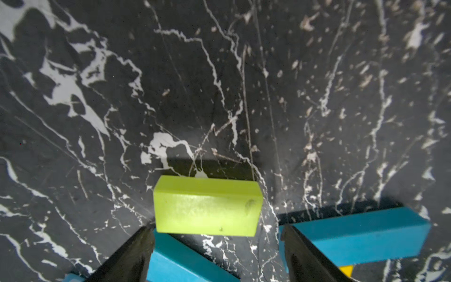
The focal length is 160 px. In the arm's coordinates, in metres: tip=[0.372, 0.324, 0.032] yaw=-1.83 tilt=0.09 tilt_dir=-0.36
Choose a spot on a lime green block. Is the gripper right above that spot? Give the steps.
Lime green block: pixel (207, 207)
Spot straight below the gripper: (219, 231)
Gap right in the image ≈ -0.007 m
Gap up in the image ≈ 0.019 m
Image right, in the arm's axes = (cos(yaw), sin(yaw)) = (cos(-1.83), sin(-1.83)) = (-0.256, -0.967)
Image up, in the arm's axes = (-sin(yaw), cos(yaw)) = (0.967, -0.256)
Move = gap right · image right + gap up · image up = -0.007 · (-0.256, -0.967) + 0.019 · (0.967, -0.256) = (0.020, 0.002) m
Target = tip + move = (0.372, 0.324) + (0.020, 0.002) = (0.392, 0.326) m
Distance to move = √(0.020² + 0.002²) = 0.02010 m
Lined up (within 0.02 m)? 0.02010 ≥ 0.02, so no
